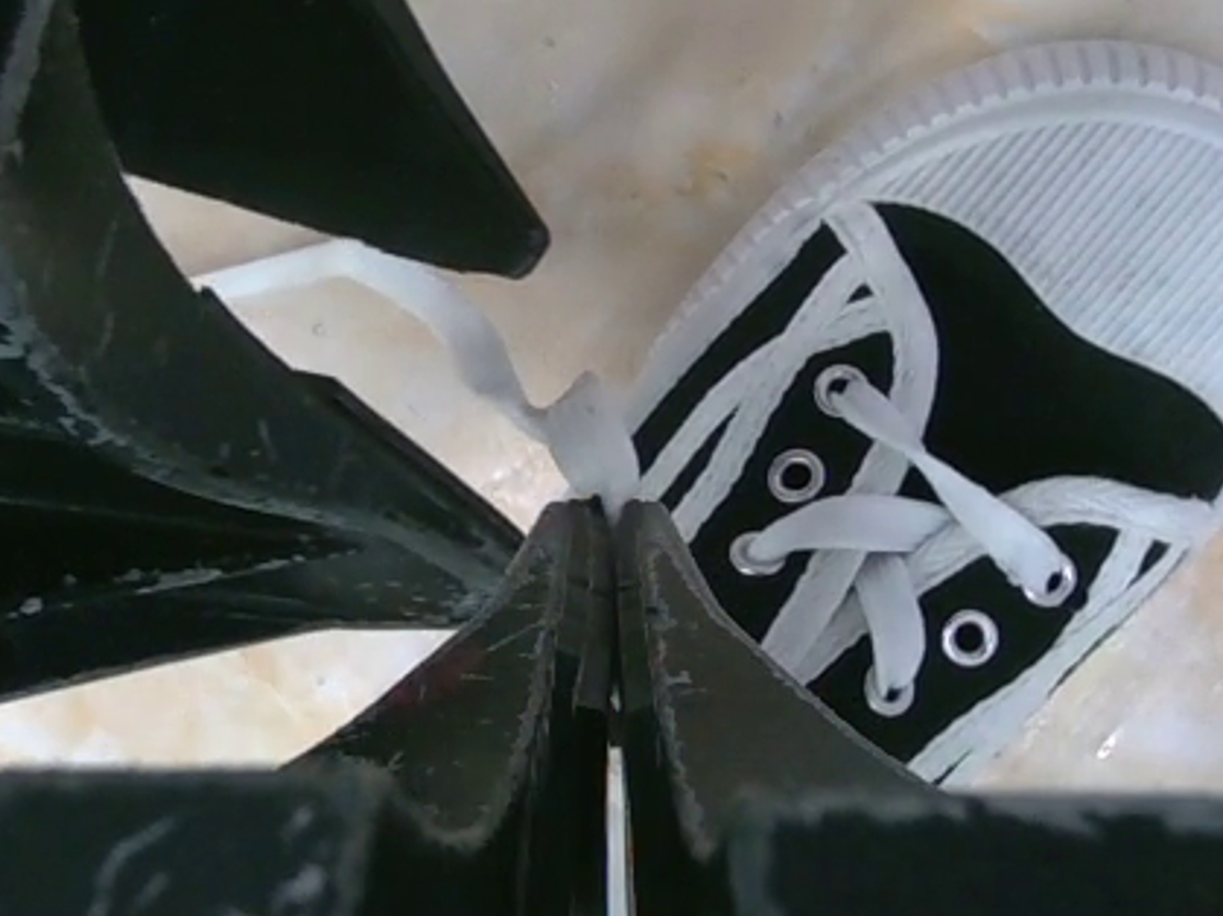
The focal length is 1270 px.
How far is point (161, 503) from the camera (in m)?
0.135
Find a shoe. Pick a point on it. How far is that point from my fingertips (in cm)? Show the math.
Where the fingertips would meet: at (612, 530), depth ≈ 14.9 cm
Shoe: at (993, 354), depth ≈ 20.0 cm
Ahead = object depth − fingertip depth = 20.0 − 14.9 = 5.1 cm
Right of the fingertips ≈ 5.9 cm
Down from the fingertips ≈ -2.1 cm
Distance = √(ahead² + right² + down²) = √(5.1² + 5.9² + (-2.1)²) = 8.1 cm
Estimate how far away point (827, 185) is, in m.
0.214
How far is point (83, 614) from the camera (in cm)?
14.4
